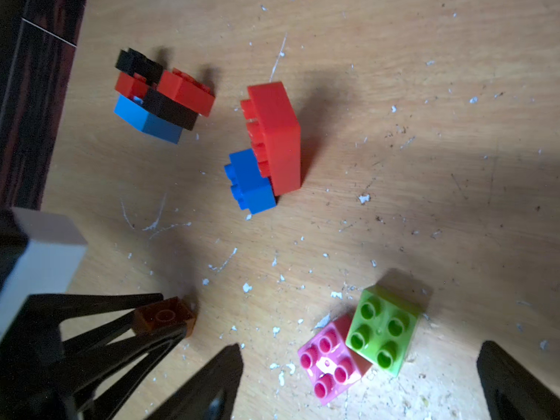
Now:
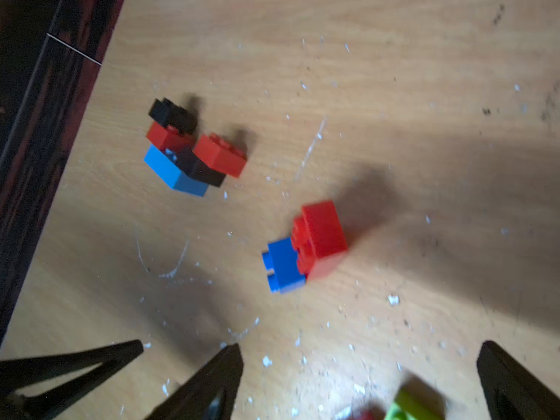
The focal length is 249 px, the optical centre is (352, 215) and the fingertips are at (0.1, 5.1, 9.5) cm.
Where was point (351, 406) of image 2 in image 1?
[330, 313]
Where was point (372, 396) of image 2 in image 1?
[349, 299]
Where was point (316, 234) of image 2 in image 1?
[263, 113]
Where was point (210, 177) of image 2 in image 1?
[178, 116]
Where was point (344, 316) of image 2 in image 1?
[317, 227]
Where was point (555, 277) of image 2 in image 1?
[530, 134]
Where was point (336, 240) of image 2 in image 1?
[289, 118]
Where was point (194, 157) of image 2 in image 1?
[158, 94]
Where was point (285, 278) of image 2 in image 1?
[248, 185]
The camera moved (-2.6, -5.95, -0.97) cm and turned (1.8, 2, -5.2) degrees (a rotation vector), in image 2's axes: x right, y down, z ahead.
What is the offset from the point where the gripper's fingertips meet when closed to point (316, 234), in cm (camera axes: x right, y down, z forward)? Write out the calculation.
In image 1: (263, 113)
Lens distortion: small
With the camera's turn undone = (263, 113) rotated by (-1.8, -2, 5.2) degrees = (264, 113)
Disparity in y = 113 - 234 = -121 px
Pixels from centre = 113 - 215 = -102 px
Depth = (focal length * move down - pixels from centre * move ahead) / disparity = (249 * (-5.95) - (-102) * (-0.97)) / (-121) = (-1481.55 - 98.94) / (-121) = -1580.49 / (-121) = 13.1 cm
Right of the camera = (x - centre x) * depth / focal length = (316 - 352) * 13.1 / 249 = -1.9 cm
Down from the camera = (y - centre y) * depth / focal length = (234 - 215) * 13.1 / 249 = 1.0 cm
Offset = (right, down, depth) - fingertips = (-1.9, 1.0, 13.1) - (0.1, 5.1, 9.5) = (-2.0, -4.1, 3.6) cm
Between the fingers? no
